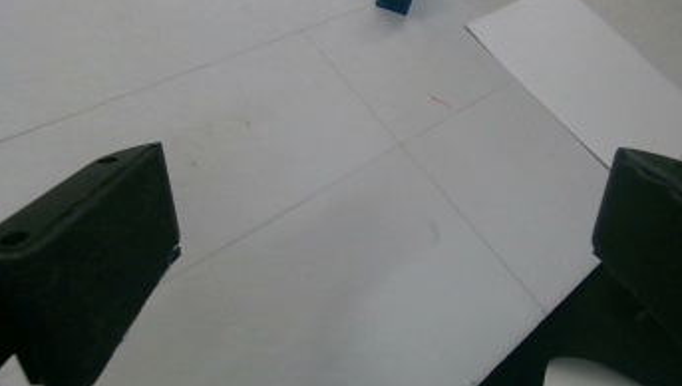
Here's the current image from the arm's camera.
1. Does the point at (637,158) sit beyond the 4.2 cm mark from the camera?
Yes
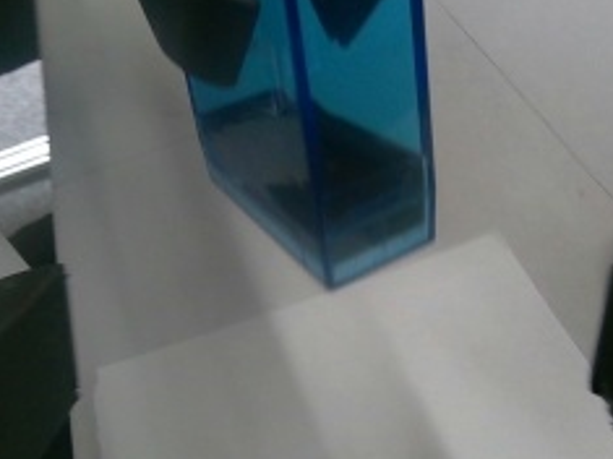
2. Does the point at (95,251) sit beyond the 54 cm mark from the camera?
No
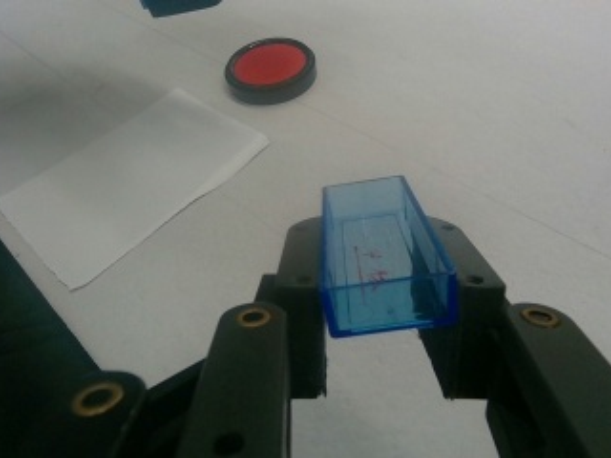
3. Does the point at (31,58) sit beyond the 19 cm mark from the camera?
Yes
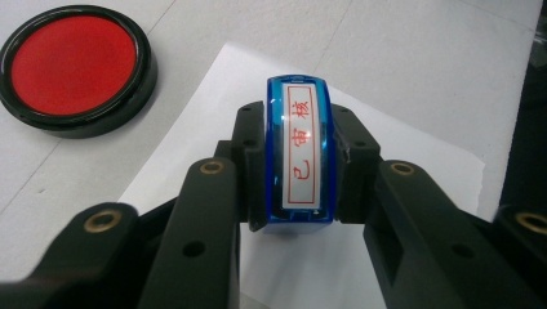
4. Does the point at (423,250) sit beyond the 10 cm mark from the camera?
No
